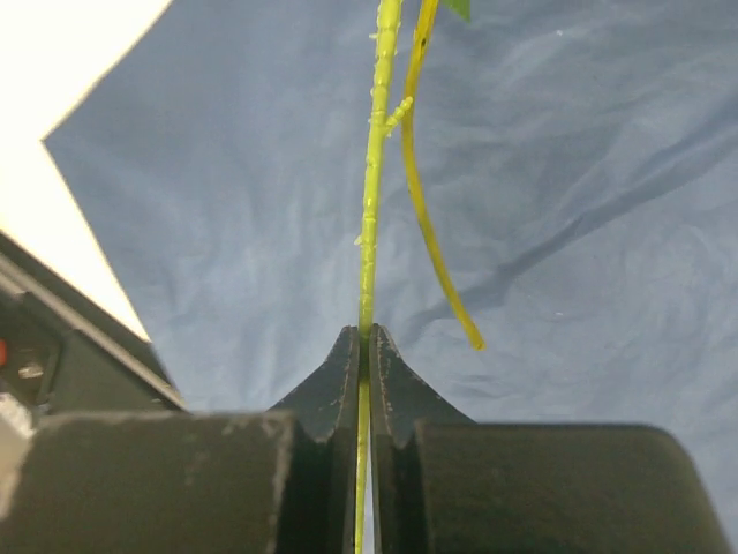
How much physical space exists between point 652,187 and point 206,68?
27.5cm

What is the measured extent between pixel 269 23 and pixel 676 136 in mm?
235

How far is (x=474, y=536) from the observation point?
29 mm

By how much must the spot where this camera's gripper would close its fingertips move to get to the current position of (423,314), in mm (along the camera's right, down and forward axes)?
(33, 1, 116)

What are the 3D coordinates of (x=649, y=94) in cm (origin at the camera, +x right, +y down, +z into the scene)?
(13.2, -8.9, 21.1)

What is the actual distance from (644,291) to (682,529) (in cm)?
22.7

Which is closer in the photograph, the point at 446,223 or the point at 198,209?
the point at 446,223

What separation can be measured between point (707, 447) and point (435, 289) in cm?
15.7

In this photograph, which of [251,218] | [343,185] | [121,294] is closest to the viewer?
[343,185]

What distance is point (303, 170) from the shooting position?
0.919 feet

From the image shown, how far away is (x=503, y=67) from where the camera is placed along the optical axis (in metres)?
0.233

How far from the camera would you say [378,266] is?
0.271 meters

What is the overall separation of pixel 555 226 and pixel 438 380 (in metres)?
0.109

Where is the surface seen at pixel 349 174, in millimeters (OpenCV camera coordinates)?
(-12, -65, 270)

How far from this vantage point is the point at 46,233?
37.4cm

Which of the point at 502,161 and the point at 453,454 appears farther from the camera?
the point at 502,161

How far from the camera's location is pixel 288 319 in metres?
0.298

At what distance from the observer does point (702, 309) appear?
0.705ft

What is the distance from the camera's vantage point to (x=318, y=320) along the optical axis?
290 mm

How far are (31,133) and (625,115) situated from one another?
0.429m

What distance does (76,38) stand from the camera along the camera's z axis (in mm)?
334

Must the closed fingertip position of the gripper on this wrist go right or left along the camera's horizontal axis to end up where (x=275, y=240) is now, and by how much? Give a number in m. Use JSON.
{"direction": "left", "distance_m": 0.061}

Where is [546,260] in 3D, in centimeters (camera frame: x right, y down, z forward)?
(9.3, -1.2, 23.7)

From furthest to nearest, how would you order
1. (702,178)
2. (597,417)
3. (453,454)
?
(597,417)
(702,178)
(453,454)

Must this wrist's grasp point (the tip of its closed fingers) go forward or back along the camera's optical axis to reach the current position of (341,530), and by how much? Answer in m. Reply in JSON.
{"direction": "back", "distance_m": 0.085}

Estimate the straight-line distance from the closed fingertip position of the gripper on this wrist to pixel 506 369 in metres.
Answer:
0.133

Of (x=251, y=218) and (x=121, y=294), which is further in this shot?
(x=121, y=294)
